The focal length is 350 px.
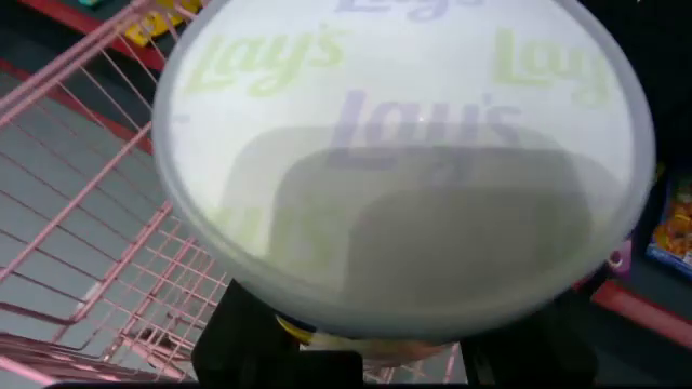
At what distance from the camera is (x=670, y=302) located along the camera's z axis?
517 millimetres

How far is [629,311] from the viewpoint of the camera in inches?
21.16

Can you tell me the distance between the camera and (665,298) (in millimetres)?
519

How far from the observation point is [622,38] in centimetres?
52.9

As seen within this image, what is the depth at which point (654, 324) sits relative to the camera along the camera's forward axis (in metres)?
0.53

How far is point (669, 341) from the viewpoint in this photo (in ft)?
1.80

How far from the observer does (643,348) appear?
0.56m

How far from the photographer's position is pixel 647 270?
53.6 centimetres
